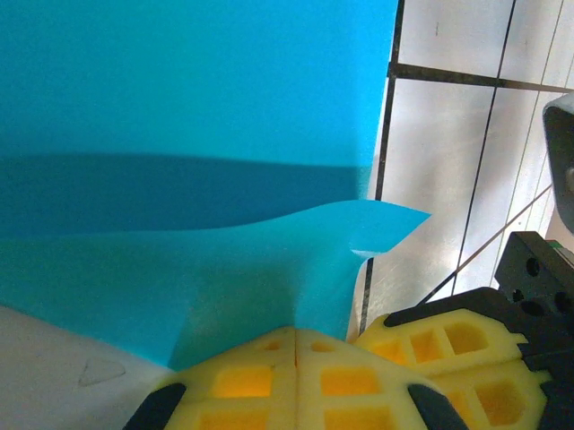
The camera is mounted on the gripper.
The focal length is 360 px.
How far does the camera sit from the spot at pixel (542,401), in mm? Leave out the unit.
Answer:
84
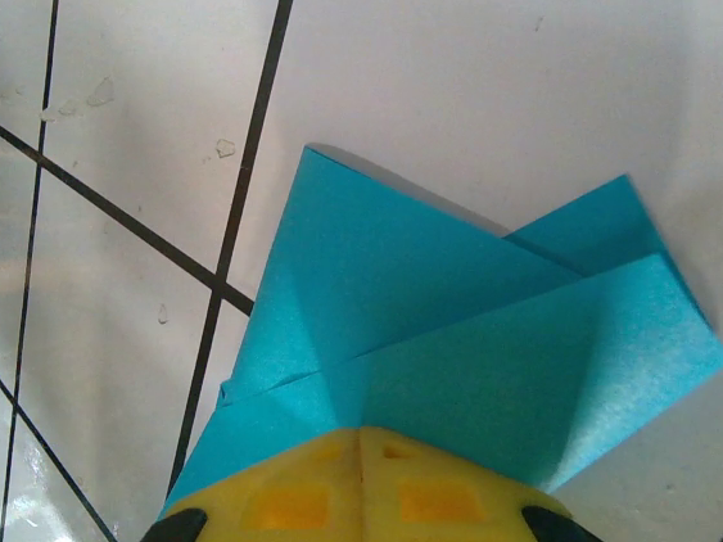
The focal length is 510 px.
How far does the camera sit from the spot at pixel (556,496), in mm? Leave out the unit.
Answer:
76
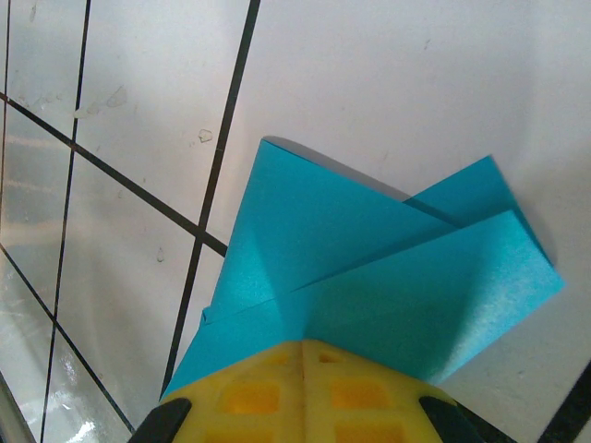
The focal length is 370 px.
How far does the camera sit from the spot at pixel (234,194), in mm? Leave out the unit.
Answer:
108
